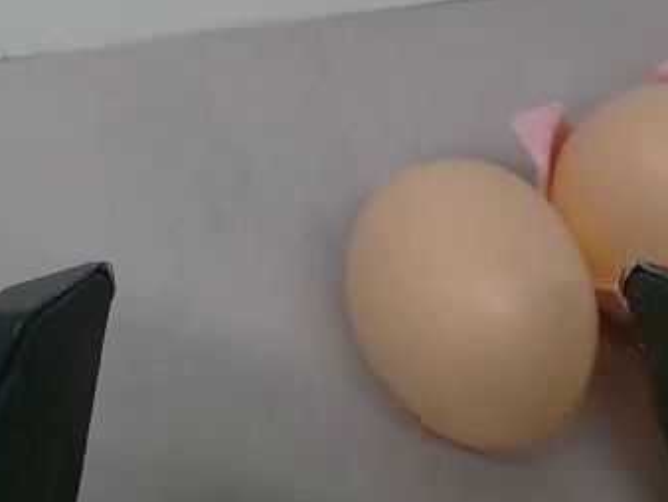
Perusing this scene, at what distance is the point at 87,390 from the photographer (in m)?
0.090

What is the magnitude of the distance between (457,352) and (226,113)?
0.075 metres

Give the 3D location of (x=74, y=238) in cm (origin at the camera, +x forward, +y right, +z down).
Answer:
(14.2, -4.8, -0.2)

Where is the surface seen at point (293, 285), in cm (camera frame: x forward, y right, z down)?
(14.5, -0.8, 0.6)

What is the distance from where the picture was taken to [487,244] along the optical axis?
0.117m

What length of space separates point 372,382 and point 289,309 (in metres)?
0.020

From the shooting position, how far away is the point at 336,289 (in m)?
0.147

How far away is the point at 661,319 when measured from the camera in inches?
3.83

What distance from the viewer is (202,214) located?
15.0 cm

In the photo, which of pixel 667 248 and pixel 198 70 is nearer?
pixel 667 248

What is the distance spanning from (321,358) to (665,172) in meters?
0.064

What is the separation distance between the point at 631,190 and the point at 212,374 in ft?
0.245

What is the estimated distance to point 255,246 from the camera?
0.149 meters

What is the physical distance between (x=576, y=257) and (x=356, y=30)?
85mm

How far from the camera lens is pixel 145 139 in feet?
0.513

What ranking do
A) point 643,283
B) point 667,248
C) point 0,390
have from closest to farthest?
point 0,390, point 643,283, point 667,248

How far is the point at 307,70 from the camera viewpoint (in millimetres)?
173

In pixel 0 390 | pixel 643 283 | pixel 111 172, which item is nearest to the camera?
pixel 0 390

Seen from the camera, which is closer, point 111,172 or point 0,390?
point 0,390

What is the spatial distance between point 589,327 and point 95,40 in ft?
0.384

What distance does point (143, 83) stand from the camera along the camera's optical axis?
0.163m

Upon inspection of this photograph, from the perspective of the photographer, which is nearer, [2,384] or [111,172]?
[2,384]

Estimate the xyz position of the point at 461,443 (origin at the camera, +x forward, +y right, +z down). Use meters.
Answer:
(0.134, 0.022, 0.033)
